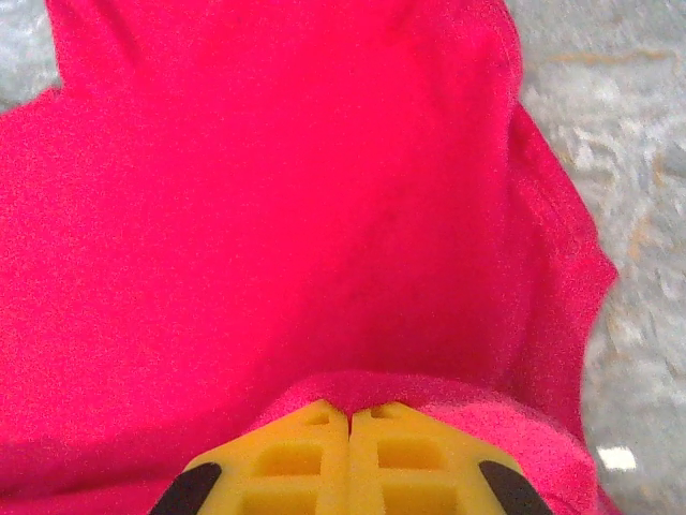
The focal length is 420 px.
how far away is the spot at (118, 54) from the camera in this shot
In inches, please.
around 8.7 inches
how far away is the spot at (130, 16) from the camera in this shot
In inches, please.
around 8.6 inches
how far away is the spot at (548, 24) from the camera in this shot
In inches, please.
around 7.0 inches
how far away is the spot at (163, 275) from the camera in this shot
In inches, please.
around 9.6 inches
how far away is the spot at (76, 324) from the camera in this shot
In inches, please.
around 10.5 inches
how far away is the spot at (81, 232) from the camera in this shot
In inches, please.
around 10.0 inches
